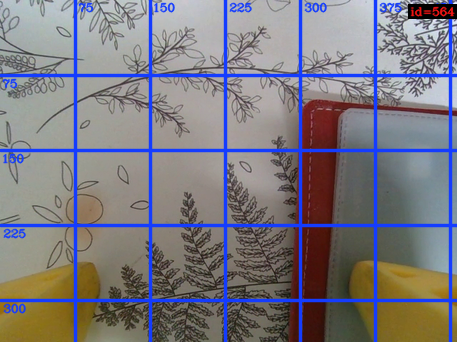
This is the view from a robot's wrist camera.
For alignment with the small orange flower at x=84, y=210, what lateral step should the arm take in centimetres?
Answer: Maybe 5.3 cm to the left.
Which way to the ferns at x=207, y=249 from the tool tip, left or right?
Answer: From what I can see, left.
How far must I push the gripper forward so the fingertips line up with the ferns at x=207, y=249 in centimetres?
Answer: Around 0.6 cm to go.
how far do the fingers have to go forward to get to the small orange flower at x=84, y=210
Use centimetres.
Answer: About 1.1 cm.
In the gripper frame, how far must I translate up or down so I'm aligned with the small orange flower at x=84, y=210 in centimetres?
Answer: Jog 1.8 cm up.
